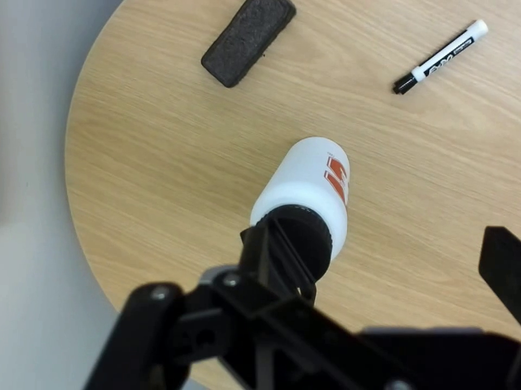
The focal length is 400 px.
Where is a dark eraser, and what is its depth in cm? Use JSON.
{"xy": [262, 18], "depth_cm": 46.4}
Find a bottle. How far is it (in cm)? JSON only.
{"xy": [303, 198], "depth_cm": 33.9}
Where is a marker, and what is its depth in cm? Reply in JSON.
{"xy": [477, 30], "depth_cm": 44.8}
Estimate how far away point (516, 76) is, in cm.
47.4
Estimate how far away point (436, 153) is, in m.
0.517
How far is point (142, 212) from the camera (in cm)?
60.2
